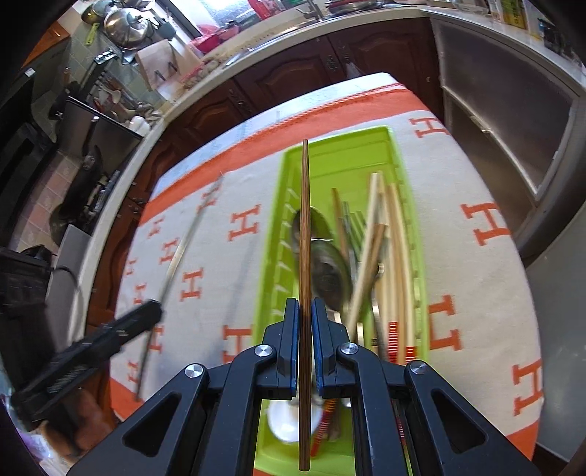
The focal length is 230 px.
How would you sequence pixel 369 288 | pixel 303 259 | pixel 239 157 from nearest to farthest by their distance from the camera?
pixel 303 259 < pixel 369 288 < pixel 239 157

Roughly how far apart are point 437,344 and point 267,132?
40.0cm

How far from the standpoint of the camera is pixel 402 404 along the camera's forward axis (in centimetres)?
6.1

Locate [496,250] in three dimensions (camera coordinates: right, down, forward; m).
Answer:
(0.164, -0.001, 0.138)

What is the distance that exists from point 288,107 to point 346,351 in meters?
0.458

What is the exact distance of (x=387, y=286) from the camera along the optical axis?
16.5 cm

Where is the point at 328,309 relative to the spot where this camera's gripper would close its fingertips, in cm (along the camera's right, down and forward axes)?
(1.8, 0.7, 3.7)

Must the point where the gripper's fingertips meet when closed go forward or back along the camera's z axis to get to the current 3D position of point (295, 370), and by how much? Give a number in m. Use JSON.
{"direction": "back", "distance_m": 0.058}

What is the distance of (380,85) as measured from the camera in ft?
1.008

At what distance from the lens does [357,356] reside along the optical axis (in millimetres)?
74

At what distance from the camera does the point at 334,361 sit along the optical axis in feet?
0.245

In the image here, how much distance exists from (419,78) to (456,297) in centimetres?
87.9

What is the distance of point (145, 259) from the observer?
0.378m

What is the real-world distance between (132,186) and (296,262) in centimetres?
70.1

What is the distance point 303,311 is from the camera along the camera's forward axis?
0.117 m

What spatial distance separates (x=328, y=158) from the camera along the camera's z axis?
23.0 centimetres

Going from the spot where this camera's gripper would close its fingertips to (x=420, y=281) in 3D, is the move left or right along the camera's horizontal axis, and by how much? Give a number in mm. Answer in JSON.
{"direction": "right", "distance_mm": 69}

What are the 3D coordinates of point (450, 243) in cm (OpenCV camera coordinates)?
(12.5, -0.7, 16.1)

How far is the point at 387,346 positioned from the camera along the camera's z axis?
145mm

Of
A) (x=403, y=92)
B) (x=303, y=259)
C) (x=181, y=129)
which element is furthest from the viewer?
(x=181, y=129)

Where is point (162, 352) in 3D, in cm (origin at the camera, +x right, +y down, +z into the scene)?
(-19.9, 14.3, 25.0)

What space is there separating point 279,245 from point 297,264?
0.028 metres

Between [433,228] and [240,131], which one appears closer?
[433,228]

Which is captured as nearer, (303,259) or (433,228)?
(303,259)

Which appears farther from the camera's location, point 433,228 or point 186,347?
point 186,347

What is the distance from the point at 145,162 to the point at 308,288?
82.5 cm

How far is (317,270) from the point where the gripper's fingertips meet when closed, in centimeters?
4.6
